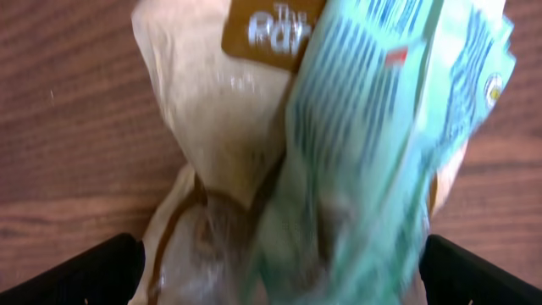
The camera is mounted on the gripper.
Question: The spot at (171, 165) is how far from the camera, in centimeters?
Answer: The spot at (171, 165) appears at a camera distance of 13.3 centimeters.

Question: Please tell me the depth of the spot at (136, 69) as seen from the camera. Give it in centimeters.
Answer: By my estimate, the spot at (136, 69) is 13.0 centimeters from the camera.

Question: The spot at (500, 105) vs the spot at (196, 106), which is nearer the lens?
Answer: Weighing the spot at (500, 105) against the spot at (196, 106) for camera distance, the nearer is the spot at (196, 106).

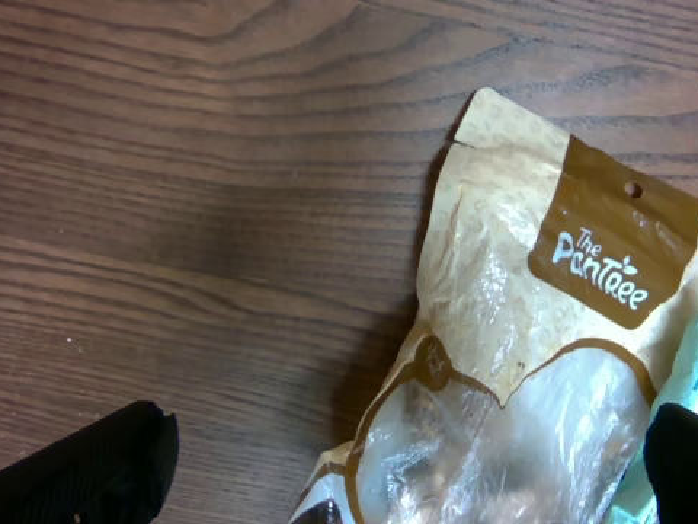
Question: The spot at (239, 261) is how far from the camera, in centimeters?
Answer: The spot at (239, 261) appears at a camera distance of 21.5 centimeters.

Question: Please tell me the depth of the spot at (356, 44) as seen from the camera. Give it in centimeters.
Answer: By my estimate, the spot at (356, 44) is 19.3 centimeters from the camera.

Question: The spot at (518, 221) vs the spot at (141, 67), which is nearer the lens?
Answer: Weighing the spot at (518, 221) against the spot at (141, 67) for camera distance, the nearer is the spot at (518, 221).

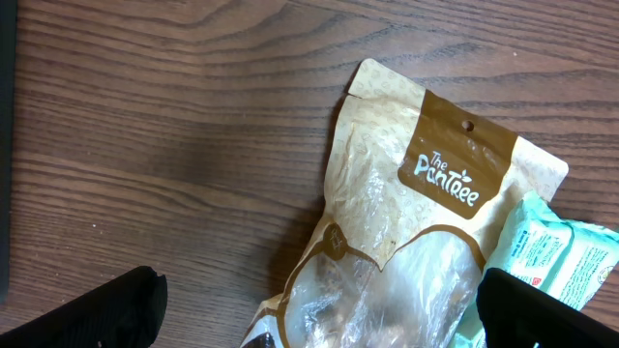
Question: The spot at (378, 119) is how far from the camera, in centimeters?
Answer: The spot at (378, 119) appears at a camera distance of 17.9 centimeters.

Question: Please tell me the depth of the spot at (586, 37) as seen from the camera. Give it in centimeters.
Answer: By my estimate, the spot at (586, 37) is 19.2 centimeters from the camera.

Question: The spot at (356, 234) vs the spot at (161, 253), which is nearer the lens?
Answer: Weighing the spot at (356, 234) against the spot at (161, 253) for camera distance, the nearer is the spot at (356, 234).

